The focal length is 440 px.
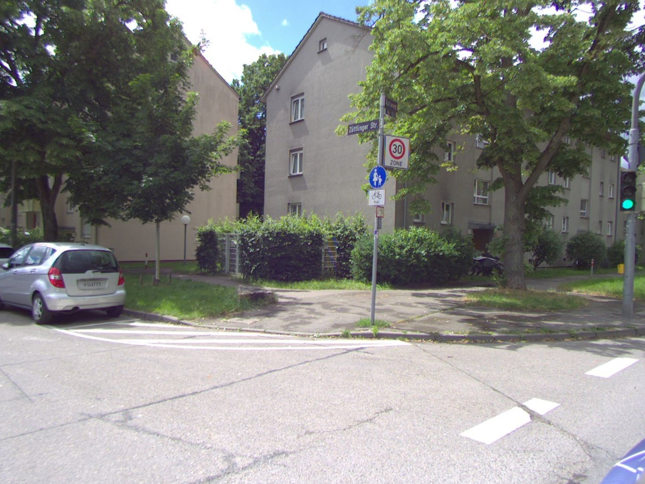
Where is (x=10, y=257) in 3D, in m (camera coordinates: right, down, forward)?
(-7.10, 0.35, 9.36)

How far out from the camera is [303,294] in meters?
12.3

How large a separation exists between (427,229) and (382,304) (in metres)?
6.62

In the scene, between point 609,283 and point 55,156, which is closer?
point 55,156

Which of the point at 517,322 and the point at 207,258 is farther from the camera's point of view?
the point at 207,258

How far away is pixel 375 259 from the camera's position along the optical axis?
1561cm

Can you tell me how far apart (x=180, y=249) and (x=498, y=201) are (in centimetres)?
1926

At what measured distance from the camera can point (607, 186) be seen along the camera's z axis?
34542 mm

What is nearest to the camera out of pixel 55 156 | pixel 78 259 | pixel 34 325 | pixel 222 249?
pixel 34 325

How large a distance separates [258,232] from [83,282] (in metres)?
7.45

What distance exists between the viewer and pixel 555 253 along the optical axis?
23696 mm

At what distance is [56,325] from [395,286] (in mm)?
10474

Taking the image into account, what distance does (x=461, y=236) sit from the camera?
1766cm

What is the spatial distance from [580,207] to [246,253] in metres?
25.1

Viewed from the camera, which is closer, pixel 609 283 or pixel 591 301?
pixel 591 301

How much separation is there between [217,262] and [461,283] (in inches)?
396

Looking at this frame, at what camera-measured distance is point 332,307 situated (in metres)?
10.3

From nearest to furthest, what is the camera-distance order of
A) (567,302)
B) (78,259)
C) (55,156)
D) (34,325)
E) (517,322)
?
(34,325) → (517,322) → (78,259) → (567,302) → (55,156)

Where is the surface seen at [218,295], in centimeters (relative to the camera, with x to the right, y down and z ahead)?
(-261, 128, 1080)

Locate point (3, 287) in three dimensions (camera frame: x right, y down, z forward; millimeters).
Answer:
(-7241, 1002, 9295)

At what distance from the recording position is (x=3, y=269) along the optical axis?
9367mm

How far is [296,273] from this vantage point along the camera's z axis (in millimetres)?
16047

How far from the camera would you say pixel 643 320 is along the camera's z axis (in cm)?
944
